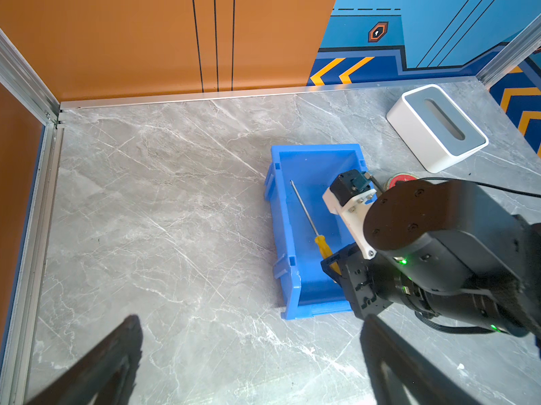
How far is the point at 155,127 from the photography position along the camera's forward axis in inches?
18.40

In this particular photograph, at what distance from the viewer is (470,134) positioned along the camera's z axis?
530 millimetres

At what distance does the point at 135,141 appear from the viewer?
44.6 cm

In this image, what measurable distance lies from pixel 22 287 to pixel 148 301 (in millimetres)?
208

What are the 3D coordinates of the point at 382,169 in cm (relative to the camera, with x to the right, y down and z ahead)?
(24.7, -6.9, 52.8)

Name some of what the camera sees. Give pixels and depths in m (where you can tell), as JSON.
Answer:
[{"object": "screwdriver", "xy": [309, 218]}, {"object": "bin", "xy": [314, 159], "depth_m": 0.393}]

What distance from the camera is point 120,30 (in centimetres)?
39.4

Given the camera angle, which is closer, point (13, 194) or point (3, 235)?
point (3, 235)

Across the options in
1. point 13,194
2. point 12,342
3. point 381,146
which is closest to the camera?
point 12,342

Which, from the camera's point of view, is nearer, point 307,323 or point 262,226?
point 307,323

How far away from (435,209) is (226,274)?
1.032 ft

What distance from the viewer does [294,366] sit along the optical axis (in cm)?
35.4

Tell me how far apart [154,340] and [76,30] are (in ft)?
1.68

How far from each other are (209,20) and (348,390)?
2.092 ft

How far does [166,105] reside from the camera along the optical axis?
0.49m

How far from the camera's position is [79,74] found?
0.44m

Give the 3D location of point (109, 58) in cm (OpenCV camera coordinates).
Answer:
(-32.5, -27.2, 42.9)

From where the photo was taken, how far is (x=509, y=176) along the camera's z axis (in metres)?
0.59
